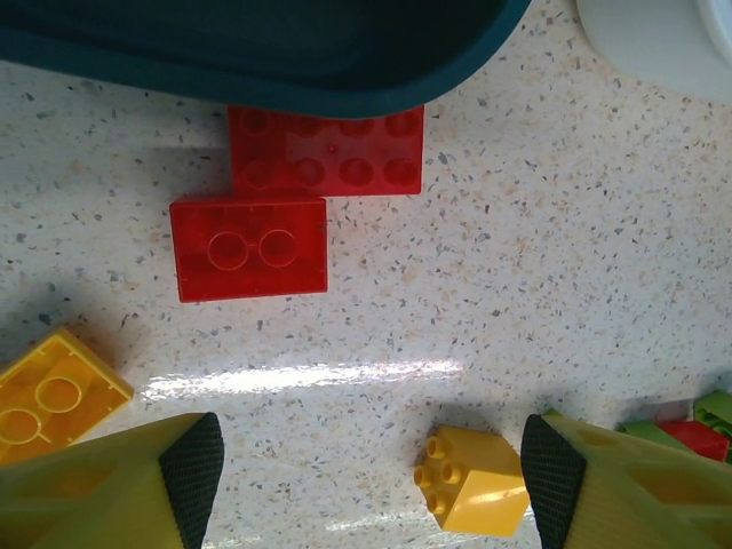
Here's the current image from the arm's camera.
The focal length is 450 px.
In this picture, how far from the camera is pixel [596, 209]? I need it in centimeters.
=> 20.1 cm or so.
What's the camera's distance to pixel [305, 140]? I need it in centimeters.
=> It's roughly 14.1 cm from the lens.
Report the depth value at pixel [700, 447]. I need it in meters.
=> It's roughly 0.233 m from the lens.
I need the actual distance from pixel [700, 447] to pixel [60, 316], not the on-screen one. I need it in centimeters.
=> Roughly 30.5 cm.
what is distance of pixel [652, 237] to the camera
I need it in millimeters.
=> 214 mm, roughly.
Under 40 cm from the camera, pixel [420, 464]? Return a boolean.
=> True
